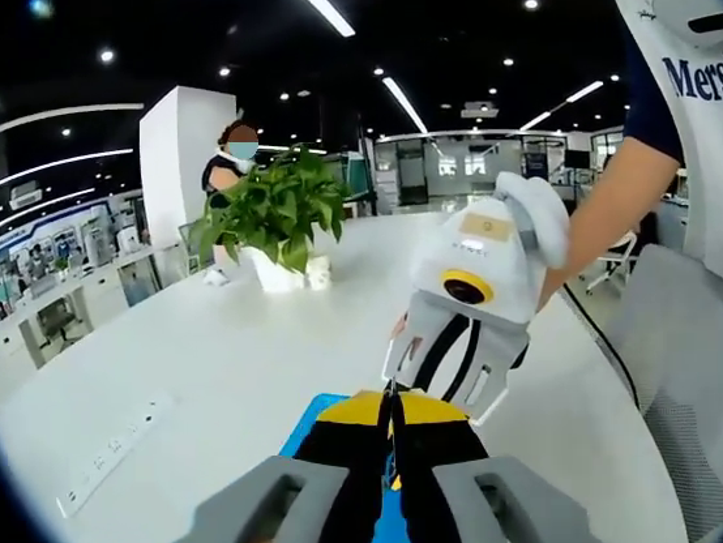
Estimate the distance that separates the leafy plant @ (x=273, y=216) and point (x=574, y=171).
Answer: roughly 5.24m
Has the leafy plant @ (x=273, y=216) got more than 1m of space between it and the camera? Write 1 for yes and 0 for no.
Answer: 0
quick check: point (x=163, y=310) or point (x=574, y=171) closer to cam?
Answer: point (x=163, y=310)
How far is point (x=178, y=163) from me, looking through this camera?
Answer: roughly 2.37m
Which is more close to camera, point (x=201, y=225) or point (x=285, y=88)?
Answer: point (x=201, y=225)
